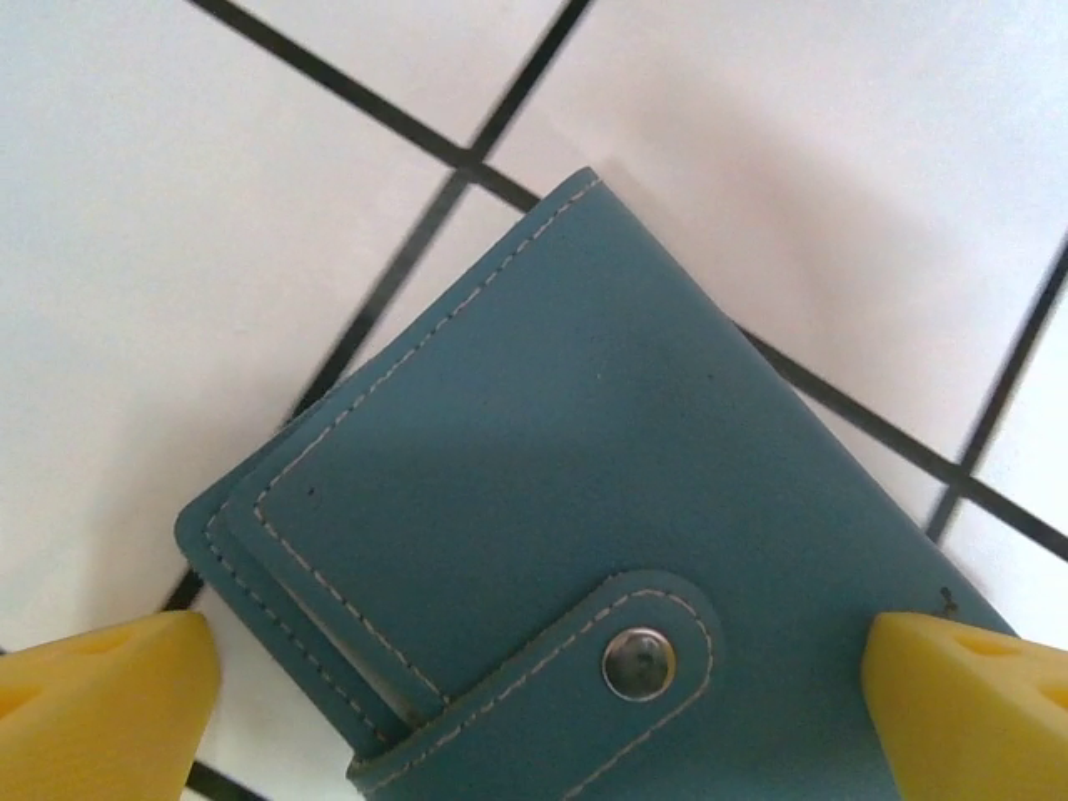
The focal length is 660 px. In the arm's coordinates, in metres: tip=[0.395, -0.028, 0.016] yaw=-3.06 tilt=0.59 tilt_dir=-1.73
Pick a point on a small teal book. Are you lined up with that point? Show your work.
Small teal book: at (568, 468)
Spot straight below the gripper: (540, 644)
Gap right in the picture ≈ 0.003 m
Gap up in the picture ≈ 0.025 m
Picture right, in the arm's axes = (cos(yaw), sin(yaw)) = (cos(-3.06), sin(-3.06)) = (-0.997, -0.082)
Picture up, in the arm's axes = (-sin(yaw), cos(yaw)) = (0.082, -0.997)
Move = gap right · picture right + gap up · picture up = 0.003 · (-0.997, -0.082) + 0.025 · (0.082, -0.997) = (-0.001, -0.025) m
Goal = tip + move = (0.395, -0.028) + (-0.001, -0.025) = (0.394, -0.053) m
Length of the move = √((-0.001)² + (-0.025)²) = 0.025 m
Lined up (within 0.02 m)? 0.025 ≥ 0.02, so no
